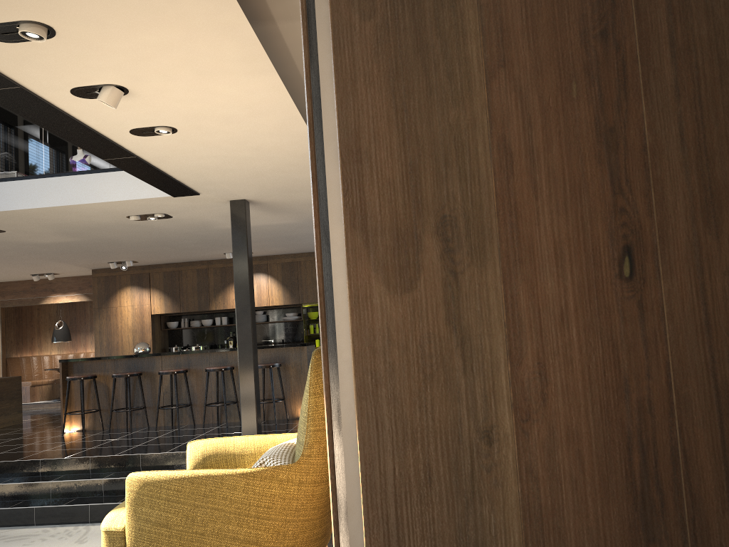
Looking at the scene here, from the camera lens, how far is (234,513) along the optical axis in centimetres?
229

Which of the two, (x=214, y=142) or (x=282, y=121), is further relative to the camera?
(x=214, y=142)

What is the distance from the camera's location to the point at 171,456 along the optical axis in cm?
672

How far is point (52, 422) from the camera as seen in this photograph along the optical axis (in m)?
10.5

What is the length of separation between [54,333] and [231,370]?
6.56m

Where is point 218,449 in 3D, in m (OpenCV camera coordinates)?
(-0.69, 0.80, 3.00)

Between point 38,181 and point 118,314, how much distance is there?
5.73 meters

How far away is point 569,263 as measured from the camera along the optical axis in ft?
4.00

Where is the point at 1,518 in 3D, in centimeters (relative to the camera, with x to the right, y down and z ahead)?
(-360, 235, 626)

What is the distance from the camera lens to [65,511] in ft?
20.4

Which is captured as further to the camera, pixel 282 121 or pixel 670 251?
pixel 282 121

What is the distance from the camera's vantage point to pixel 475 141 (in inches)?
49.4

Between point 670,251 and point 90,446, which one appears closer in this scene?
point 670,251

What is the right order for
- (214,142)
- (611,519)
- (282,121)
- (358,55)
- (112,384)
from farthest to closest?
(112,384) → (214,142) → (282,121) → (358,55) → (611,519)

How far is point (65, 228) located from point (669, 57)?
8033 mm

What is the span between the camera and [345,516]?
1.44 meters

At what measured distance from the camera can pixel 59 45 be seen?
3.20 metres

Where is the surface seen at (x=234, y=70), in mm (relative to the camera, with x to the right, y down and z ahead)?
(-751, -1221, 3650)

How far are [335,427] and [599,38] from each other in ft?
3.18

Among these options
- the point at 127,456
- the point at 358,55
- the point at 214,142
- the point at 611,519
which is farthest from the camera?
the point at 127,456

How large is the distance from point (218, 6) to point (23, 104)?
1721 millimetres

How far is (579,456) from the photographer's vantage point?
1.19m

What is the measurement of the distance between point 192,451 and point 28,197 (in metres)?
4.98
